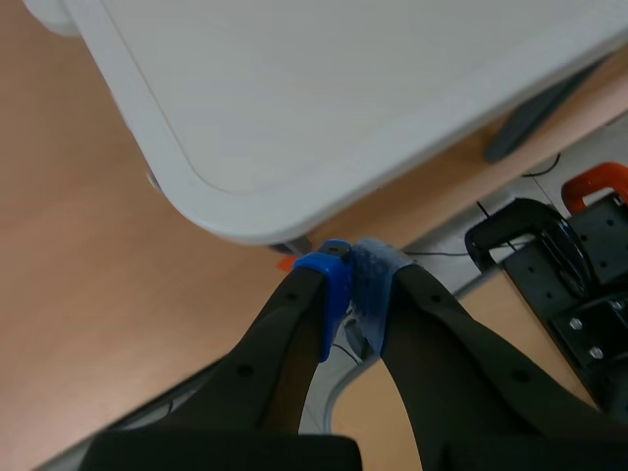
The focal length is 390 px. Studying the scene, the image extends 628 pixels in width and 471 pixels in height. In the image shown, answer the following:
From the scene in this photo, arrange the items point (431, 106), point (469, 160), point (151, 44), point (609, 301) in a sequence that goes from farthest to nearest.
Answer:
point (469, 160), point (609, 301), point (151, 44), point (431, 106)

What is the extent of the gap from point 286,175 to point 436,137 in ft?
0.273

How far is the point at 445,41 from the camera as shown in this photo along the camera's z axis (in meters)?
0.212

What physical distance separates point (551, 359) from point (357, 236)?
226 millimetres

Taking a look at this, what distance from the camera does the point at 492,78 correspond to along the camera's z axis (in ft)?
0.678

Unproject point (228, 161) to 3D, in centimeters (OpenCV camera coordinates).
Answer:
(-4.9, -4.5, 21.4)

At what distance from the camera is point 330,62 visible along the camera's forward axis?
21.8 centimetres

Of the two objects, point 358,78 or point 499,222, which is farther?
point 499,222

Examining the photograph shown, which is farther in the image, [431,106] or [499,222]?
[499,222]

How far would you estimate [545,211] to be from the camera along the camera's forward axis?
0.360 metres

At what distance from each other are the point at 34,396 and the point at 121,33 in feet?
1.358

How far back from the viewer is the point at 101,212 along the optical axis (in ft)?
1.520

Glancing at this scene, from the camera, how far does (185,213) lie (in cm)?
21.4

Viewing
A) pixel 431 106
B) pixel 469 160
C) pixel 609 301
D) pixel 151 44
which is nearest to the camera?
pixel 431 106

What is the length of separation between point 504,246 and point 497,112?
0.959ft

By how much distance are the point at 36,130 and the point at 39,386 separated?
313 mm

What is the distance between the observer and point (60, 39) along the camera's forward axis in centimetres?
50.5

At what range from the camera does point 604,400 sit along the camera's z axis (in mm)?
355

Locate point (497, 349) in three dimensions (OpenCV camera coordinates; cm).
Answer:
(3.3, 2.0, 7.1)

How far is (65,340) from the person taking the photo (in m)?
0.440

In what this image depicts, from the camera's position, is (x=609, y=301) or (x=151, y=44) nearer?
(x=151, y=44)

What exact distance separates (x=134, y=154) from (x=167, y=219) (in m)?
0.094

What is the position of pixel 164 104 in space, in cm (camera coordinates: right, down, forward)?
(-8.9, -8.1, 22.3)
